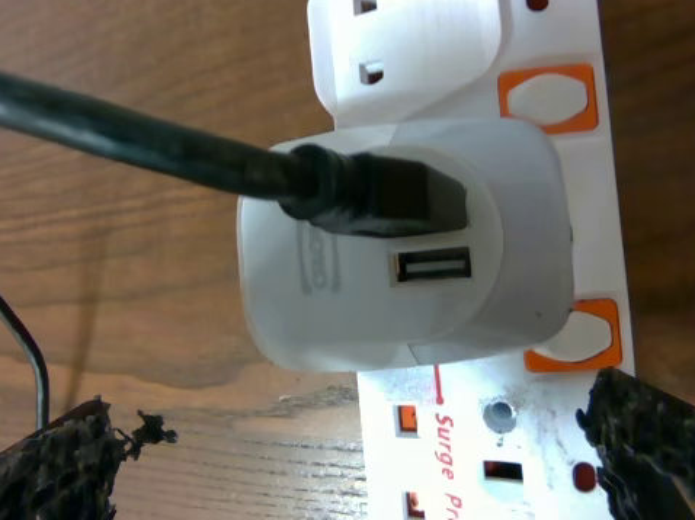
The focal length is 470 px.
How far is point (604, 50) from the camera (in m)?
0.12
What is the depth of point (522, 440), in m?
0.11
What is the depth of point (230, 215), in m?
0.17
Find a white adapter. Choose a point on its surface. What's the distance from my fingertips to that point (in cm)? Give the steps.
Where the fingertips would meet: at (331, 429), depth ≈ 9.5 cm
White adapter: at (361, 302), depth ≈ 9.0 cm
Ahead = object depth - fingertip depth = 9.0 - 9.5 = -0.5 cm
Right of the fingertips ≈ 0.6 cm
Down from the fingertips ≈ -2.6 cm
Straight-line distance = √(ahead² + right² + down²) = √((-0.5)² + 0.6² + (-2.6)²) = 2.7 cm
